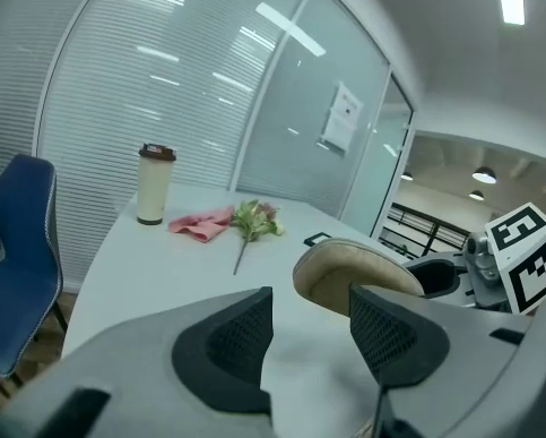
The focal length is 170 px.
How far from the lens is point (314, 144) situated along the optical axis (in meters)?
1.118

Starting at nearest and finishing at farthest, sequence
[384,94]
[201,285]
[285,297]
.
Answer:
[201,285], [285,297], [384,94]

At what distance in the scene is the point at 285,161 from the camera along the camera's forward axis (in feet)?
3.519

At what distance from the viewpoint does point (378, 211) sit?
80.31 inches

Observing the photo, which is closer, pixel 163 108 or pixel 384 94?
pixel 163 108

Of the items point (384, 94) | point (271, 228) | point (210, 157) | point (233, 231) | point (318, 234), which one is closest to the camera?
point (233, 231)

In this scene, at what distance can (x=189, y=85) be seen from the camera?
658 mm

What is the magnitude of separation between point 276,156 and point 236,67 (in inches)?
21.91

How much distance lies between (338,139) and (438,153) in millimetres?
3365

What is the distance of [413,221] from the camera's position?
221.5 centimetres

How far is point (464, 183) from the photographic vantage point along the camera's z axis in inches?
83.54

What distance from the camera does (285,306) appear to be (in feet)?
0.930

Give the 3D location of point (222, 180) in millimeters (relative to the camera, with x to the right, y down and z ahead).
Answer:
(-286, -209, 939)

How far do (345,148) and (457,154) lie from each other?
3338mm

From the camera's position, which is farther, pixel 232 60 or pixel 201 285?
pixel 232 60

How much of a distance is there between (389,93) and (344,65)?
33.46 inches

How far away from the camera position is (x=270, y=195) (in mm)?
1128

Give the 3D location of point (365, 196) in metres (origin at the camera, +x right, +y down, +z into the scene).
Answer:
(1.047, -0.249, 1.738)

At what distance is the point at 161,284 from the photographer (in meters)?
0.254

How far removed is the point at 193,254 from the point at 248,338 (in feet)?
1.049

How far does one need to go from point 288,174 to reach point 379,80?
1.320 metres

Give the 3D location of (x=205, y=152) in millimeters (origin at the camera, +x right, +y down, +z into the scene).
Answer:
(-357, -334, 835)

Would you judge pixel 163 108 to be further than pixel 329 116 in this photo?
No
